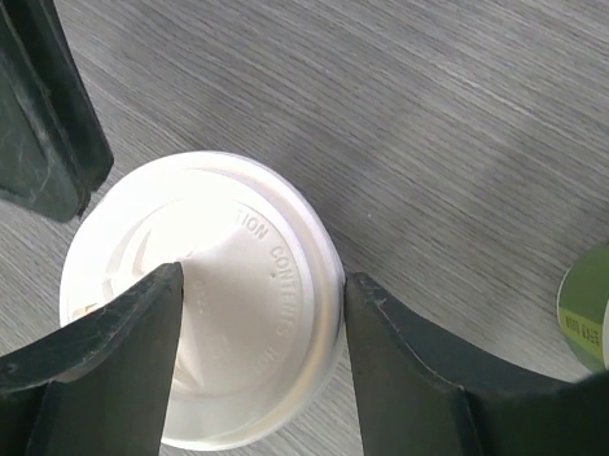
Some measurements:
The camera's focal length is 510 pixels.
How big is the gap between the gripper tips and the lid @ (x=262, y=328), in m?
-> 0.016 m
